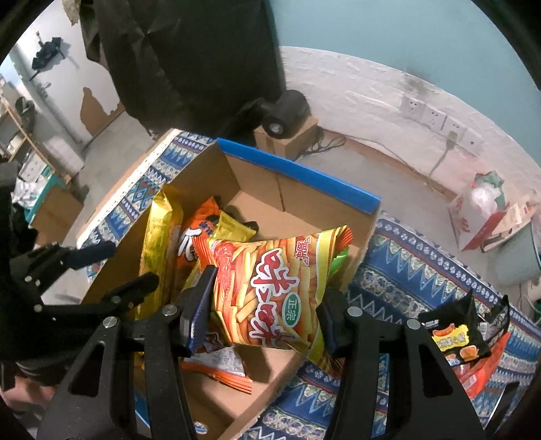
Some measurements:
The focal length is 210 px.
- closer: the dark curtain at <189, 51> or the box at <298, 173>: the box
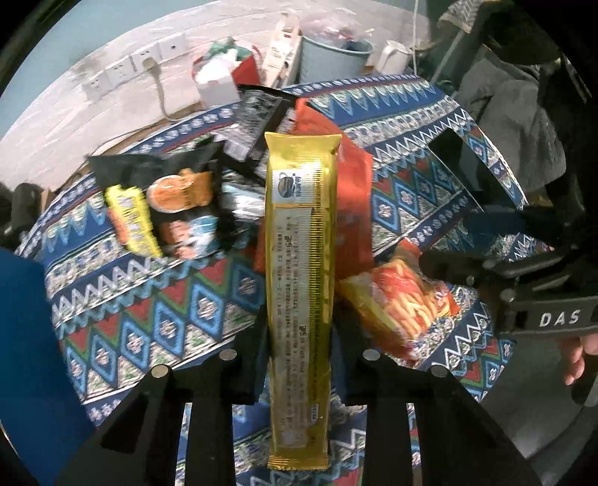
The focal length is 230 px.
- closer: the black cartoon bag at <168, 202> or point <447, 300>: the black cartoon bag at <168, 202>
